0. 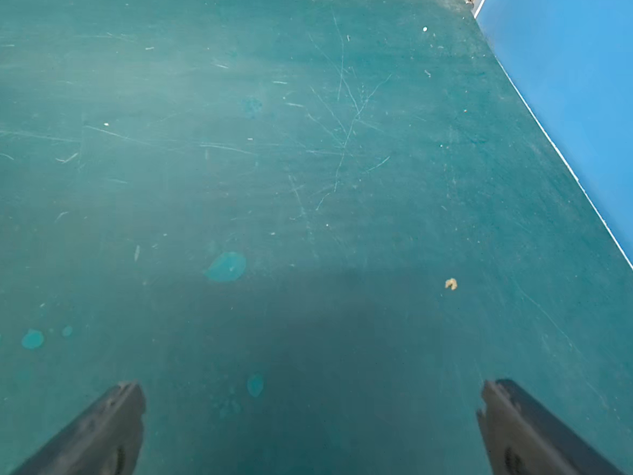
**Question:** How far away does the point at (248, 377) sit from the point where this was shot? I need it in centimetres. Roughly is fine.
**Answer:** 17

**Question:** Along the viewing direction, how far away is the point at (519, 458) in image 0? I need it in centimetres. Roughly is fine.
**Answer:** 8

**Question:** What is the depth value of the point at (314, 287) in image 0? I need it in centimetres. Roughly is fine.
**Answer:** 19

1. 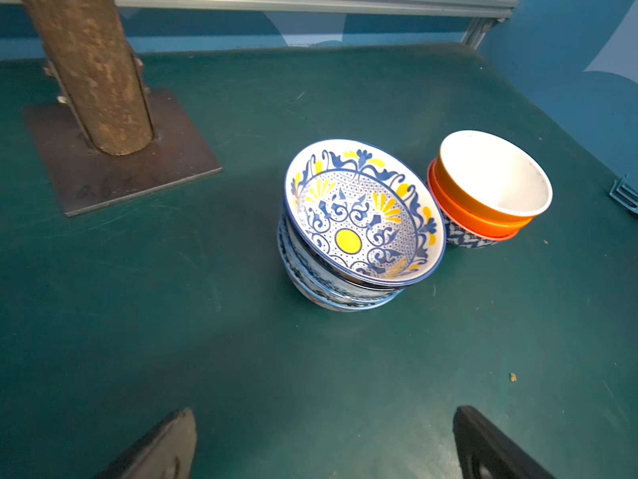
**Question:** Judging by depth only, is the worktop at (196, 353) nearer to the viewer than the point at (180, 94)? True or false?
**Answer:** true

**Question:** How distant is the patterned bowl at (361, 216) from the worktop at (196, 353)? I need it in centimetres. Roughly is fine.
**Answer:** 17

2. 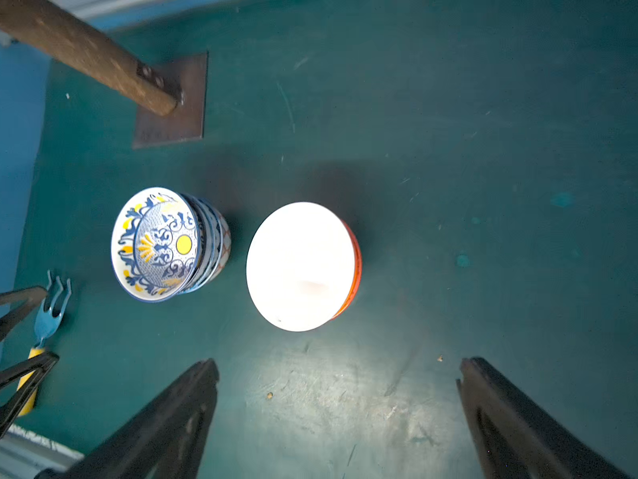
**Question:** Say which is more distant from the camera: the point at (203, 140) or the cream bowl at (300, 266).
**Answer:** point at (203, 140)

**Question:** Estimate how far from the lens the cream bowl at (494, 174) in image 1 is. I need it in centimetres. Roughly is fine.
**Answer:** 29

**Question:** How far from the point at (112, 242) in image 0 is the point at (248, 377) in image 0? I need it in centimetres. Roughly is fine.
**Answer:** 10

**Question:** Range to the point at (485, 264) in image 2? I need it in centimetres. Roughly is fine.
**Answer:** 29

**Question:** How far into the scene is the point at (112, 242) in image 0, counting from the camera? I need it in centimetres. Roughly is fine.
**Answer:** 19

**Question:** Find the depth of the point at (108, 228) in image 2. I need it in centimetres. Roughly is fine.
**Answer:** 48

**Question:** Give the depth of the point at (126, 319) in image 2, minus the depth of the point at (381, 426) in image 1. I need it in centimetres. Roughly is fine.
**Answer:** 25

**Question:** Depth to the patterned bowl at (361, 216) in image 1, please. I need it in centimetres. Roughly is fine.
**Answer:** 23

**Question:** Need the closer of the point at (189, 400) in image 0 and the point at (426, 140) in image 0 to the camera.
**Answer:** point at (189, 400) in image 0

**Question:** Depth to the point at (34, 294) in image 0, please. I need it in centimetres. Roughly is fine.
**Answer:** 17

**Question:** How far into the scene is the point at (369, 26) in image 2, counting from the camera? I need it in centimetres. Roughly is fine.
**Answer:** 36

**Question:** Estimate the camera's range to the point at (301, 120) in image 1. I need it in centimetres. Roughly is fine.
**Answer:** 37

